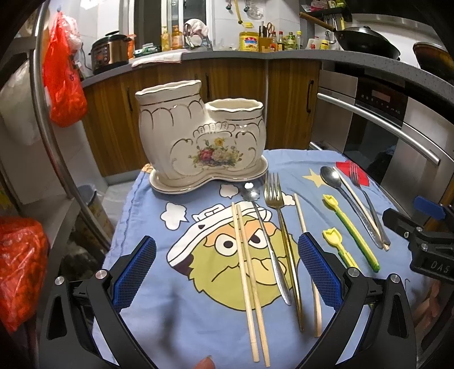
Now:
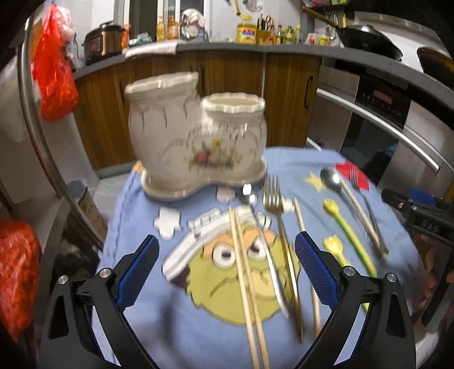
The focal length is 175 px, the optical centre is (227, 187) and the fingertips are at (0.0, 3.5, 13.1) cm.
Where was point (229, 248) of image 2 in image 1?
[231, 238]
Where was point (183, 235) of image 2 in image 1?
[188, 227]
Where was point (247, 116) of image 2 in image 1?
[245, 116]
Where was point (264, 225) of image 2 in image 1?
[265, 218]
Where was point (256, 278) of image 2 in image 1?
[256, 266]
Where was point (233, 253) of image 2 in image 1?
[234, 243]
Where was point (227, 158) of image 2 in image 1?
[229, 156]
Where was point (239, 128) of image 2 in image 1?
[239, 128]
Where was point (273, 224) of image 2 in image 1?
[273, 218]
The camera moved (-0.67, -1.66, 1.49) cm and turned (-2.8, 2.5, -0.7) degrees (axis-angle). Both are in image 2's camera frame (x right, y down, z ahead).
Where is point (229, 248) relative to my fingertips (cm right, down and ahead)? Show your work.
Match in image 1: (231, 238)
Lens distortion: small
Without the rotation = (231, 238) rotated by (2.8, -2.5, 0.7) degrees = (223, 229)
Parallax in y = 229 - 248 = -19 px
Pixels from centre = 229 - 187 = 42 px
Depth = (focal length * move down - pixels from centre * move ahead) / parallax = (175 * (-1.66) - 42 * 1.49) / (-19) = (-290.5 - 62.58) / (-19) = -353.08 / (-19) = 18.6 cm
Right of the camera: about 0.3 cm
Down from the camera: about 6.7 cm
Offset = (right, down, depth) - fingertips = (0.3, 6.7, 18.6) - (0.0, 3.5, 13.1) = (0.3, 3.2, 5.5) cm
Would closing now pinch that exact spot? no
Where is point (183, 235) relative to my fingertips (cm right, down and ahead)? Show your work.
Match in image 1: (188, 227)
Lens distortion: small
Without the rotation = (188, 227) rotated by (2.8, -2.5, 0.7) degrees = (180, 218)
Parallax in y = 218 - 235 = -17 px
Pixels from centre = 218 - 187 = 31 px
Depth = (focal length * move down - pixels from centre * move ahead) / parallax = (175 * (-1.66) - 31 * 1.49) / (-17) = (-290.5 - 46.19) / (-17) = -336.69 / (-17) = 19.8 cm
Right of the camera: about -5.3 cm
Down from the camera: about 5.7 cm
Offset = (right, down, depth) - fingertips = (-5.3, 5.7, 19.8) - (0.0, 3.5, 13.1) = (-5.3, 2.2, 6.7) cm
Would closing now pinch that exact spot? no
